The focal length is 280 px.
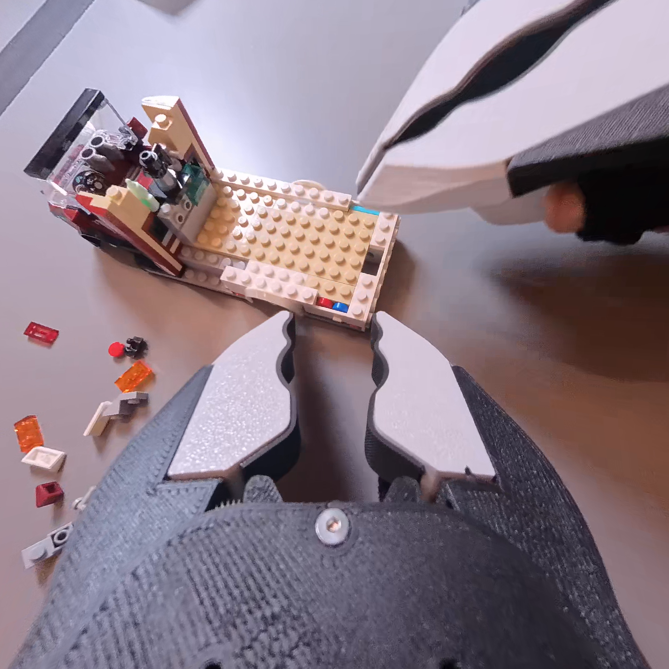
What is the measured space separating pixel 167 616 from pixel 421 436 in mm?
57

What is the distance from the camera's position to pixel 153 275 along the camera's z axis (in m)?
0.166

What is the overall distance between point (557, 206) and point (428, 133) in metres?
0.048

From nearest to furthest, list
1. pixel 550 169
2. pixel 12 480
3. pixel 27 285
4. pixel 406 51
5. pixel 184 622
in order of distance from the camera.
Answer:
pixel 184 622, pixel 550 169, pixel 12 480, pixel 27 285, pixel 406 51

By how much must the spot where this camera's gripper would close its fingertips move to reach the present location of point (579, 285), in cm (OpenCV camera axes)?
(13.0, -1.7, 0.4)

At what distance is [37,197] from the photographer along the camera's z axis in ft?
0.617

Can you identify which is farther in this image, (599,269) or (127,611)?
(599,269)

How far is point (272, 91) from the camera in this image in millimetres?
205

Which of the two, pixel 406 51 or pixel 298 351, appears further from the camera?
pixel 406 51

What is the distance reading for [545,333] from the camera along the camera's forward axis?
0.142m

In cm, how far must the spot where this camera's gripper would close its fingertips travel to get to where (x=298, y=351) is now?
2.6

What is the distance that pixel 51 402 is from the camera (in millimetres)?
147

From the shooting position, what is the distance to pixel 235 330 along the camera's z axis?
153 millimetres

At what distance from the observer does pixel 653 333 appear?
5.46 inches

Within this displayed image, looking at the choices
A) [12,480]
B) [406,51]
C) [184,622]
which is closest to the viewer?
[184,622]

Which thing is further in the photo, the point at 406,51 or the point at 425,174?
the point at 406,51

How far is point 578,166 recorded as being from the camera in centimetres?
6.7

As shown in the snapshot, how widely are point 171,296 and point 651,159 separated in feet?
0.626

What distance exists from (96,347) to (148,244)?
0.071 m

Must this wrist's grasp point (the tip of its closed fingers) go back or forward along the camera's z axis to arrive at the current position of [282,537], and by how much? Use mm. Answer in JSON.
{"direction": "back", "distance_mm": 96}

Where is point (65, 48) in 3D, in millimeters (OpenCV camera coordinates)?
(-225, -239, 234)

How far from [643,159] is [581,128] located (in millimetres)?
14

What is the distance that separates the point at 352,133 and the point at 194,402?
0.645 ft

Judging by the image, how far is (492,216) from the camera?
0.111 m

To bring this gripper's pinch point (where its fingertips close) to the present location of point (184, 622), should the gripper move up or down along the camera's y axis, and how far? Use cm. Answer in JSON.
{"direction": "down", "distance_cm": 4.9}

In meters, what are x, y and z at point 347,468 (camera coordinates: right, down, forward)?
(0.006, 0.062, 0.130)

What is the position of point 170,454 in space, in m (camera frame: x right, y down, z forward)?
(-0.038, 0.028, 0.065)
